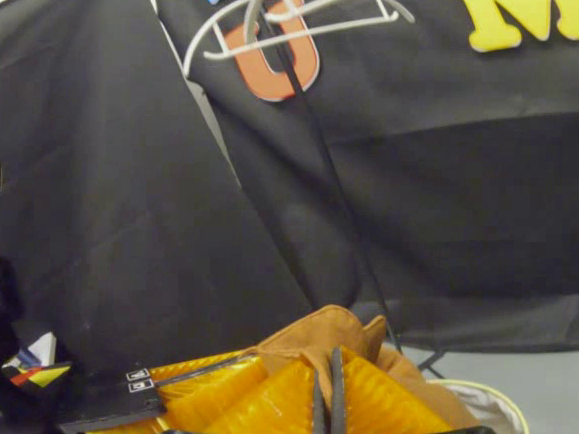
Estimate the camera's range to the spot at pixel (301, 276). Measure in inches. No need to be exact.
roughly 47 in
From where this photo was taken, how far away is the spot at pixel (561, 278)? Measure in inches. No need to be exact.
roughly 26 in
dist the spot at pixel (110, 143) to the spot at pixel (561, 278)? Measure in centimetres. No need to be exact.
roughly 142 cm
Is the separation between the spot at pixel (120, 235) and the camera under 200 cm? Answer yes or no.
yes
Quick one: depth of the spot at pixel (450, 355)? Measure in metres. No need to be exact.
roughly 1.07 m
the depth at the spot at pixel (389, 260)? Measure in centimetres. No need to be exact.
roughly 98 cm
